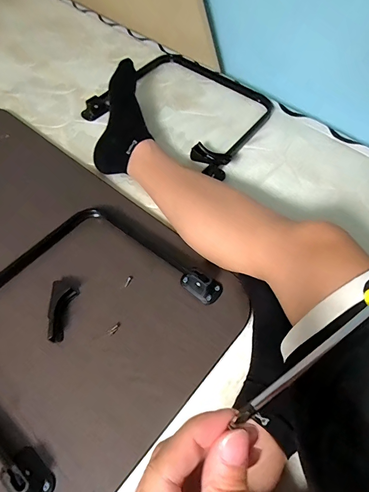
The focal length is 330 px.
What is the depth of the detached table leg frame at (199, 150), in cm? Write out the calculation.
Endpoints: (90, 97), (230, 161)
Physical size ≈ 31.3 cm
Apparent size = sqrt((230 - 90)^2 + (161 - 97)^2) = 154 px
Depth = focal length * physical size / apparent size = 330 * 31.3 / 154 = 67.1 cm
